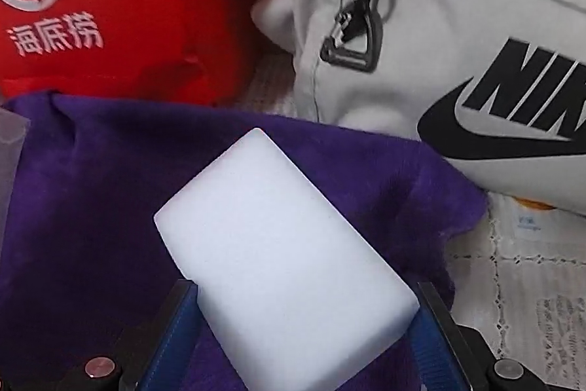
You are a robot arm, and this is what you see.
Pushing the grey Nike bag at column 524, row 35 from its right side in the image, would it travel toward the edge or the middle of the photo? The middle.
If the robot kept only the left half of the image, would the part of the grey Nike bag at column 524, row 35 still be visible? No.
